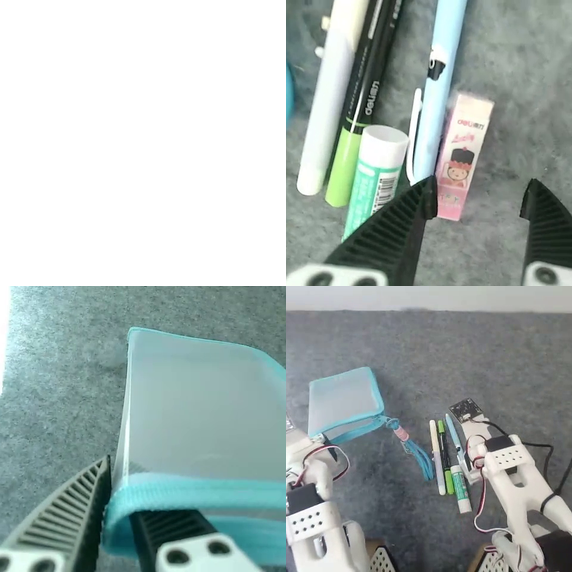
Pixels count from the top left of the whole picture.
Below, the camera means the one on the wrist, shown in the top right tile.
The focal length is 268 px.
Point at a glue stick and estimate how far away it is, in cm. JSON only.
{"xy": [374, 173], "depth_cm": 11.3}
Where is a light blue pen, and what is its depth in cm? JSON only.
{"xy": [440, 78], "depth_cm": 11.3}
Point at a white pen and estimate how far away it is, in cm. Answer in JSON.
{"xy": [332, 96], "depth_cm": 11.7}
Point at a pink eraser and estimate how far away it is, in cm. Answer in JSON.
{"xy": [464, 152], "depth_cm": 11.5}
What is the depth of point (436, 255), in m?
0.15
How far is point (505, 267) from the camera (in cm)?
15.1
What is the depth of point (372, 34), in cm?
10.8
